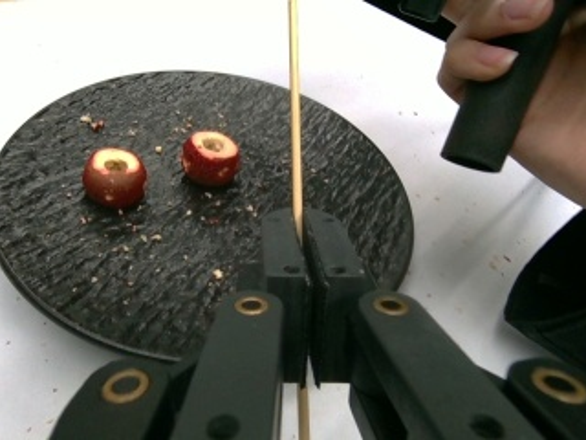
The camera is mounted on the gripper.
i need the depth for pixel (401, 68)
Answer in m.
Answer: 0.407 m
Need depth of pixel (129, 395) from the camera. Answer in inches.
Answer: 2.1 in
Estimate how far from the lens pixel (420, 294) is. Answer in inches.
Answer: 8.3 in
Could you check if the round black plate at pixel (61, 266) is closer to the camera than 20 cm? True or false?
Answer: true
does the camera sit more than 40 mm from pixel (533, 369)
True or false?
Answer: true
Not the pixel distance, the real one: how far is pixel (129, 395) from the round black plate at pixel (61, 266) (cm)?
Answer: 11.9 cm
